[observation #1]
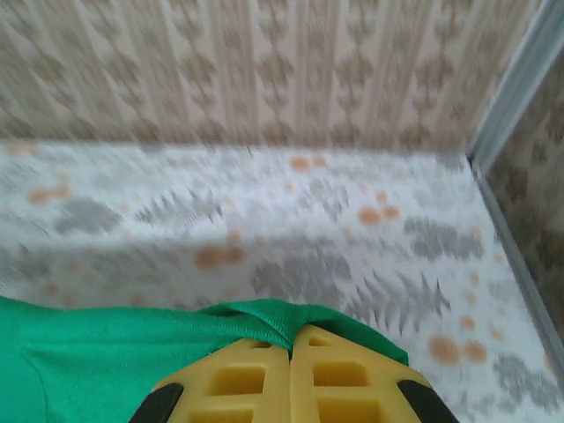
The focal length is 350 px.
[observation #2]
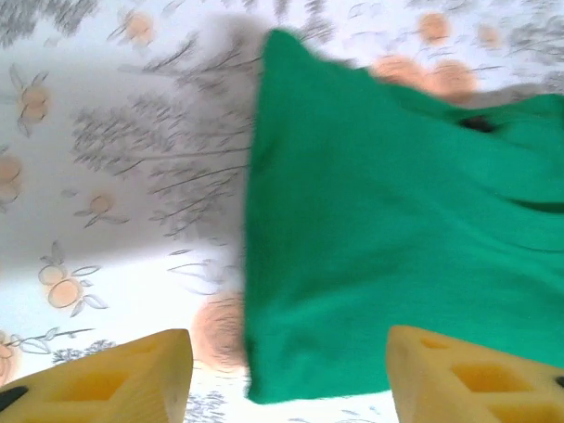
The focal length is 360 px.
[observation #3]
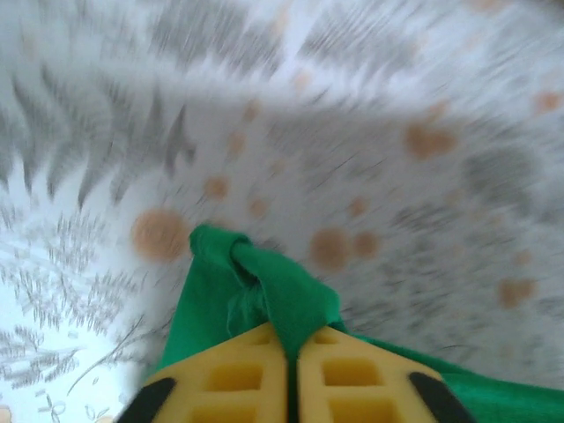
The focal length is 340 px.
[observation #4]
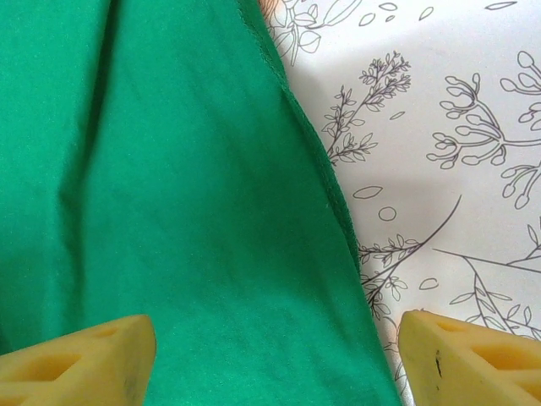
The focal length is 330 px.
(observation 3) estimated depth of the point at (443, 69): 423mm
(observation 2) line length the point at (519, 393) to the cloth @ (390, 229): 99mm
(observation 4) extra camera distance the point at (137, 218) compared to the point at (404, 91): 36mm
